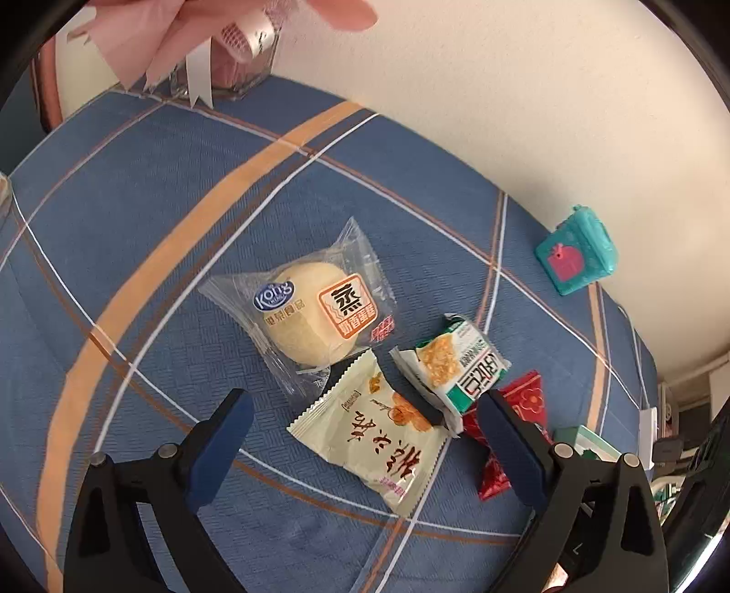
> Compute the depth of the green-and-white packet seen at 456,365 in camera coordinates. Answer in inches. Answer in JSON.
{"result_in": 6.5}
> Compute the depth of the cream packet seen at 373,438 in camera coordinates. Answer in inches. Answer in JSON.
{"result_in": 5.5}
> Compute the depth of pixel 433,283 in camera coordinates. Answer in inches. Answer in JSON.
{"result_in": 8.3}
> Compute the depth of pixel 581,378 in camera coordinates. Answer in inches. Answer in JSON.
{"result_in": 9.3}
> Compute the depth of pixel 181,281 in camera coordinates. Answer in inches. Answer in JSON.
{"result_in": 5.9}
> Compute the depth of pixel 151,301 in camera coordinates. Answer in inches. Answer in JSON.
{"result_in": 5.5}
